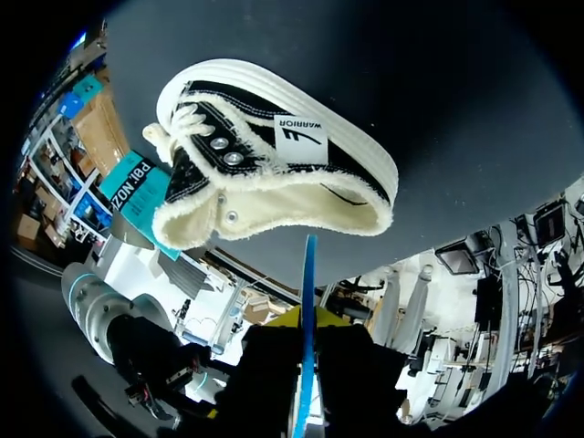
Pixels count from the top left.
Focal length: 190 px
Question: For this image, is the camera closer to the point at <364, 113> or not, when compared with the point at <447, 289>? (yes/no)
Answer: yes

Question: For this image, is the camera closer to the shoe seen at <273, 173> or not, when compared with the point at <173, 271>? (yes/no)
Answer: yes

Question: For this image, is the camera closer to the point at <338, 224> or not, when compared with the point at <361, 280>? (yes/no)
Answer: yes

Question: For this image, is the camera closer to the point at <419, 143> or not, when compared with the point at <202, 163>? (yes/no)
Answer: no

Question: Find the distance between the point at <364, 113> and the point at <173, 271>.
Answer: Straight line: 3.348 metres.

